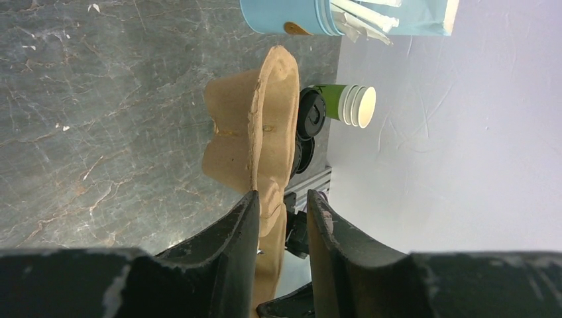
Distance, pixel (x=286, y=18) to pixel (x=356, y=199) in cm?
Around 59.9 centimeters.
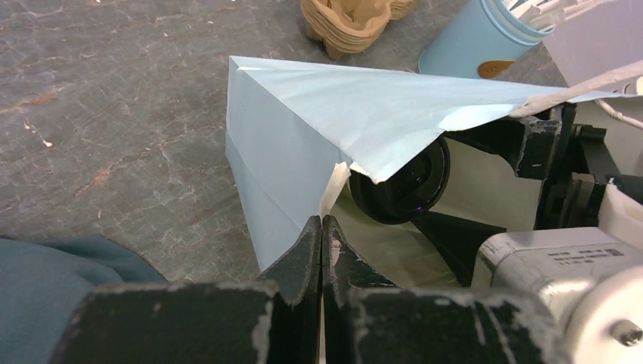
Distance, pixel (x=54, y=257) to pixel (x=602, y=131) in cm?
Around 34.2 centimeters.
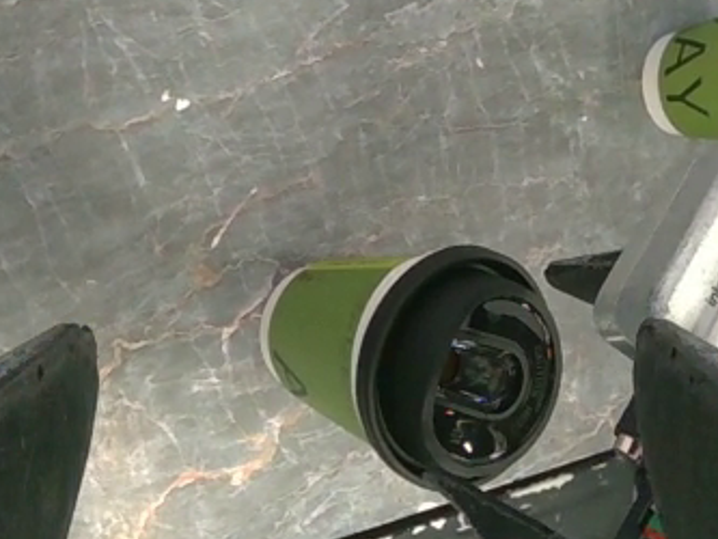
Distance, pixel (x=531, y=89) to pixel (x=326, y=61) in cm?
Around 12.7 centimeters.
